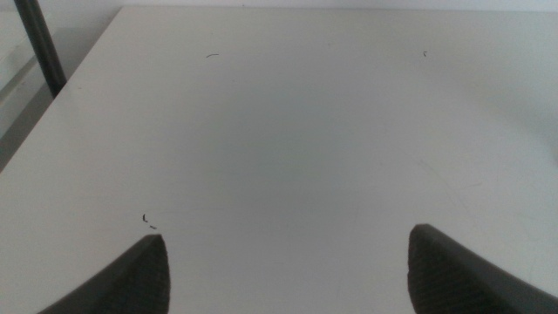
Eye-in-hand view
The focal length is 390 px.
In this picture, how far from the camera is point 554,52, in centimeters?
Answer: 49.6
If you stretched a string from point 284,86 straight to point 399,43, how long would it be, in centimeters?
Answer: 18.3
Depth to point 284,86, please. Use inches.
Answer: 16.4
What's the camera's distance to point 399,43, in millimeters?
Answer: 502
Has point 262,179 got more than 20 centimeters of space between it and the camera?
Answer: yes
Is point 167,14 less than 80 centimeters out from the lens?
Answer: yes
